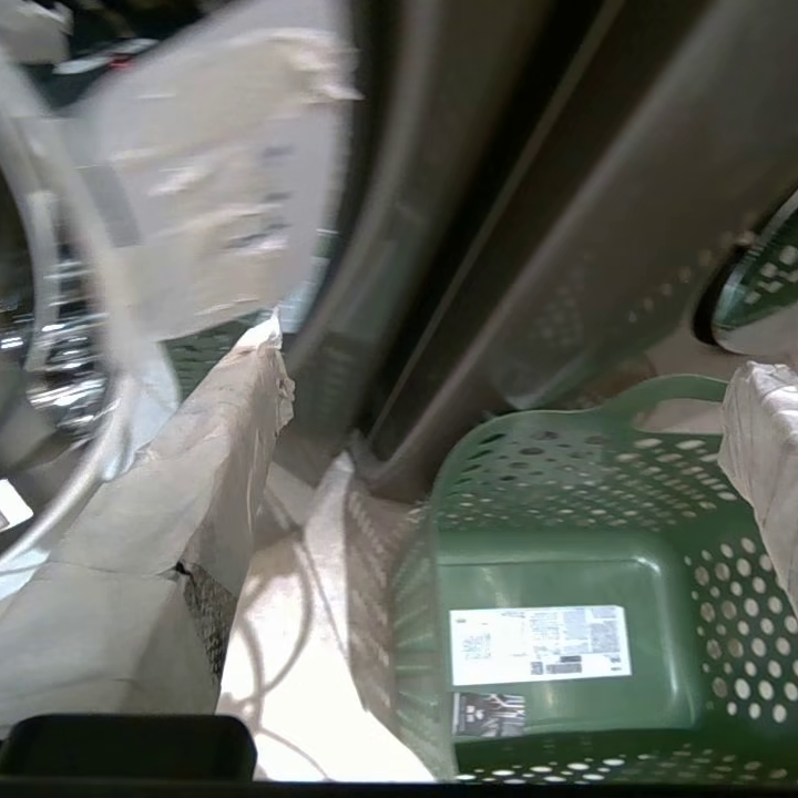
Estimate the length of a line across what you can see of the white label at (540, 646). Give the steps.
Physical size ≈ 7.0 cm
Edges: (538, 609), (542, 680)
Apparent size = √((542 - 538)² + (680 - 609)²) = 71 px
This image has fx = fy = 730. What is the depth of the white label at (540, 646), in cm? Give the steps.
Distance from the camera = focal length × physical size / apparent size = 730 × 7.0 / 71 = 72.0 cm
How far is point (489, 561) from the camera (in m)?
0.754
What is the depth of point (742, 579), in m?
0.670
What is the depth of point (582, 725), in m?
0.719
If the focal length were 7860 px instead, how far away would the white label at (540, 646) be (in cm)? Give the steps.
Distance from the camera = focal length × physical size / apparent size = 7860 × 7.0 / 71 = 774.9 cm
